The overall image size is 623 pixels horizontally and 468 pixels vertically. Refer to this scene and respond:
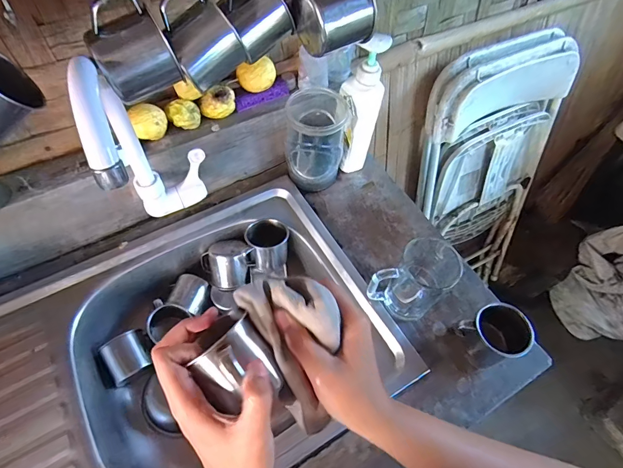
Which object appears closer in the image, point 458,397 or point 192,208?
point 458,397

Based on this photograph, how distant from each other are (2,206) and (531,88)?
113.7 cm

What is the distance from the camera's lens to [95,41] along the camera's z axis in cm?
31.9

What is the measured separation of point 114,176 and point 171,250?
1.172 feet

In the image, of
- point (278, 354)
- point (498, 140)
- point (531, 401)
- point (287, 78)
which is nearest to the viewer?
point (278, 354)

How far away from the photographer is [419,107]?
884 millimetres

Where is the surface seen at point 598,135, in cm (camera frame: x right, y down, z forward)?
(115.7, -39.6, 150.4)

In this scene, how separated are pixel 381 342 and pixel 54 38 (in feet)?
1.926

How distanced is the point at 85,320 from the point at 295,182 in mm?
393

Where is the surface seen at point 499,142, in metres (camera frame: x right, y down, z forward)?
(0.475, -0.232, 0.943)

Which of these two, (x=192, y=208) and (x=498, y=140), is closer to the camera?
(x=192, y=208)

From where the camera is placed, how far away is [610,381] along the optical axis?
1.404m

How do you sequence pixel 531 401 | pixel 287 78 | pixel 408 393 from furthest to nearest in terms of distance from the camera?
pixel 531 401 → pixel 287 78 → pixel 408 393

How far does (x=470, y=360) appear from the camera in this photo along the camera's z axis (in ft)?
1.736

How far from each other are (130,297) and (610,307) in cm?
159.4

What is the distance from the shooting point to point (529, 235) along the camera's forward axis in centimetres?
138.2

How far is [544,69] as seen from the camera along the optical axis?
0.913 metres

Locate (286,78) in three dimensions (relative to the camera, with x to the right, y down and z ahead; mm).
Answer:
(-44, -268, 646)

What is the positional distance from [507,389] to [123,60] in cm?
59.3

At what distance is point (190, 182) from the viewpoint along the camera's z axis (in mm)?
547

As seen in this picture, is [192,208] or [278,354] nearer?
[278,354]

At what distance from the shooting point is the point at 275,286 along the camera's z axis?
284 millimetres

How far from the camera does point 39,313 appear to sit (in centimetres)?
53.8
